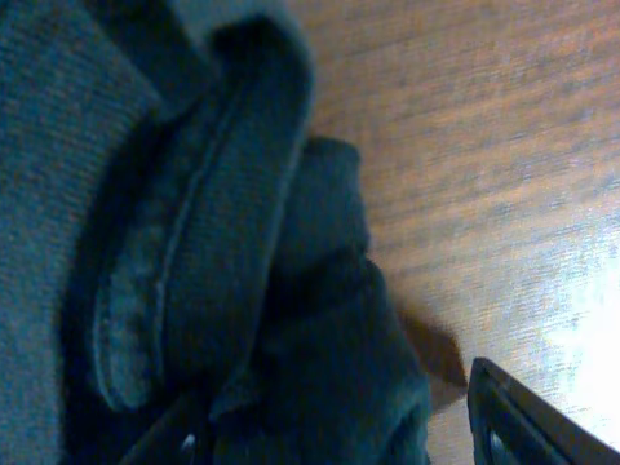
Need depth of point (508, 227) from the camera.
9.5 centimetres.
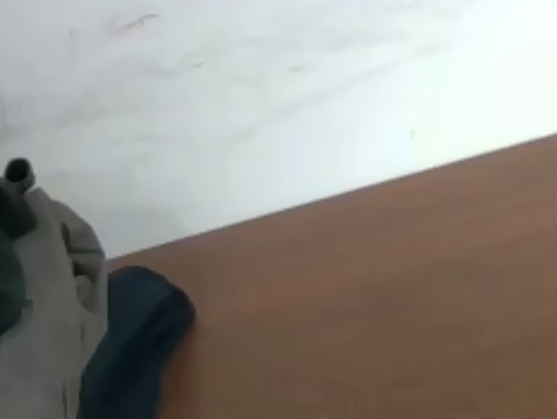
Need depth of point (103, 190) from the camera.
61.4 centimetres.
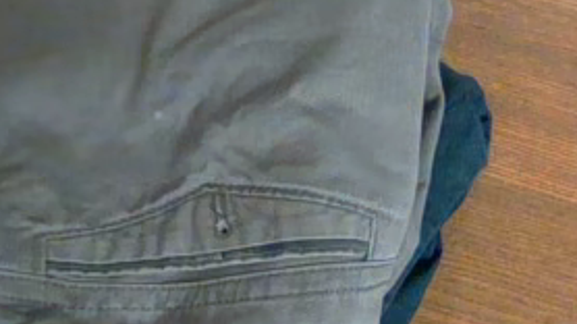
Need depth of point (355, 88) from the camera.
25.2 centimetres.
